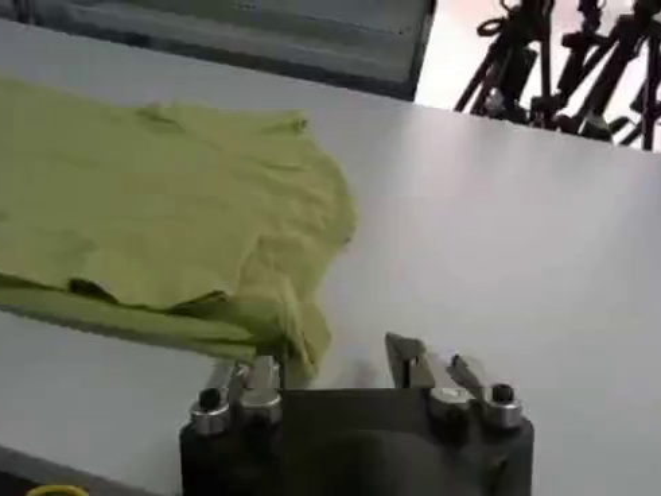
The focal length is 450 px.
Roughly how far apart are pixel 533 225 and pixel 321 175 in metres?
0.197

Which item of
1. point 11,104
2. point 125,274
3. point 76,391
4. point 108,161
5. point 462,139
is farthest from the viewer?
point 462,139

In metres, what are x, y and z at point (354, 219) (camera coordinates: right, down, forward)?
(0.019, -0.023, 0.361)

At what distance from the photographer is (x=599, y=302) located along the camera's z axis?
31.8 centimetres

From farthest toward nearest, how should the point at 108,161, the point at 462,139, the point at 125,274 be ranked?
the point at 462,139
the point at 108,161
the point at 125,274

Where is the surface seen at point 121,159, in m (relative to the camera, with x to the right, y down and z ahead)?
(-0.183, -0.077, 0.391)

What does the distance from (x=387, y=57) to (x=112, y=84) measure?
763 mm

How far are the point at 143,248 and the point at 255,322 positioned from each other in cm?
10.2

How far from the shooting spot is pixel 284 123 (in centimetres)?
49.0

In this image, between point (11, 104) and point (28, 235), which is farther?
point (11, 104)

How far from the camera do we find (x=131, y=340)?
23.8cm

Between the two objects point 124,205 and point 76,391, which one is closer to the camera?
point 76,391

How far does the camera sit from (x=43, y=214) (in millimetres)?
312

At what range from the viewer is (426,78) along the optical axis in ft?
4.719

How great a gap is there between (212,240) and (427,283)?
15.3 centimetres

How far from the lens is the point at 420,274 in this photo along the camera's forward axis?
0.318 m

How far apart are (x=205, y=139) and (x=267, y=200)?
0.416 ft

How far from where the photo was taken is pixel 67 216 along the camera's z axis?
1.029 ft

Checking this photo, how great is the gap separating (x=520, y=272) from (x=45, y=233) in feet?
1.104

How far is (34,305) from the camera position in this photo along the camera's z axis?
24.1cm

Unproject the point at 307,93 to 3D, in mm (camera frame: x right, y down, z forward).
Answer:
(-31, -211, 615)

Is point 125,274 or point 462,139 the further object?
point 462,139

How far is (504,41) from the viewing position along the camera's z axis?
44.18 inches
